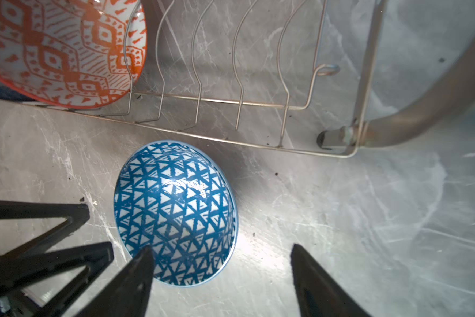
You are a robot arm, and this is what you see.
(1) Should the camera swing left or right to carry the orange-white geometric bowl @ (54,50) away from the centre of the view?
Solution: right
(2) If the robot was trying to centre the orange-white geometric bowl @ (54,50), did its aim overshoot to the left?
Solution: no
